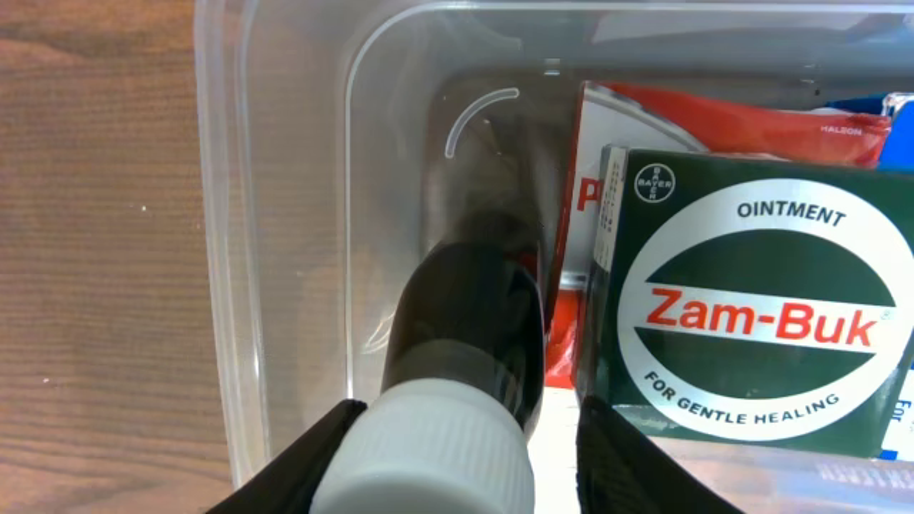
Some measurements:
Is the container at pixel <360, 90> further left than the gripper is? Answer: yes
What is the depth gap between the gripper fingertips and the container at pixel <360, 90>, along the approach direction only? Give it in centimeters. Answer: The container at pixel <360, 90>: 9.3 cm.
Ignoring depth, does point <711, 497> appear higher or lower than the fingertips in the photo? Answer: Point <711, 497> is lower in the photo.
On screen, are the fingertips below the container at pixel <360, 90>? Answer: Yes.
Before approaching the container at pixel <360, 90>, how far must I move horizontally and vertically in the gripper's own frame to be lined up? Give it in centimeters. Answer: The gripper should go 3.3 cm left and 5.4 cm up.
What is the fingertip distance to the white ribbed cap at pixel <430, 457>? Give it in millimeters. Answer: Roughly 37 mm.
